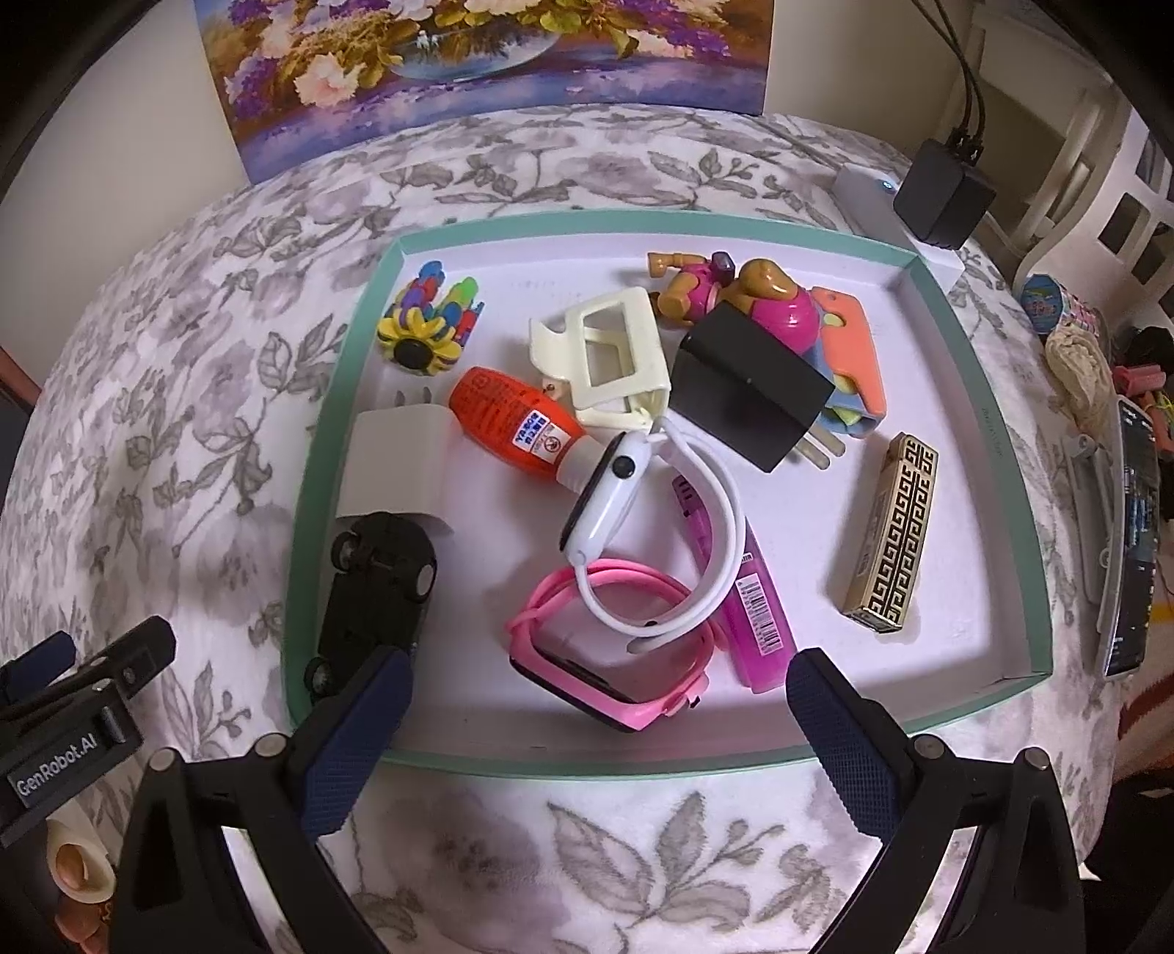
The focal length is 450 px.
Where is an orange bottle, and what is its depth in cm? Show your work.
Position in the image: (513, 418)
Edge pixels: (505, 461), (544, 394)
Span in the image = √((544 − 505)² + (461 − 394)²) = 78 px
Real span ≈ 2.7 cm
Distance from the camera = focal length × real span / span in the image = 450 × 2.7 / 78 = 15.6 cm
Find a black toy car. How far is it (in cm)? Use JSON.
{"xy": [378, 587], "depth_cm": 12.8}
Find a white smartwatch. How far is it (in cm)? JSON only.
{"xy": [608, 500], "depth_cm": 11.0}
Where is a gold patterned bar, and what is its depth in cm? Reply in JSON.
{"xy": [891, 531], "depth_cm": 13.9}
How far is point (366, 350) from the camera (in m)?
0.17
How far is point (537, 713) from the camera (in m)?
0.14
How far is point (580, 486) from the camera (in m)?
0.15
